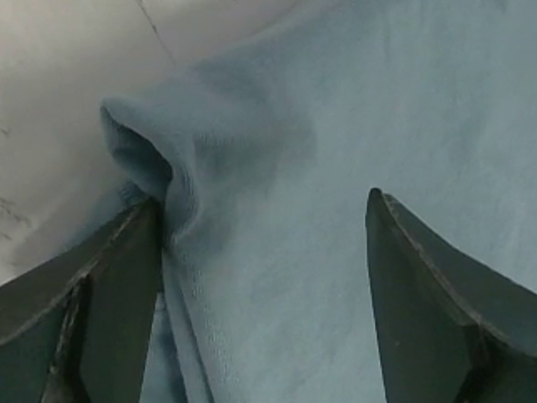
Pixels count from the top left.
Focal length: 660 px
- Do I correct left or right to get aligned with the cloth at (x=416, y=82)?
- I'd say right.
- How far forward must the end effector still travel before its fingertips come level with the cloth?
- That'd be 0.059 m.
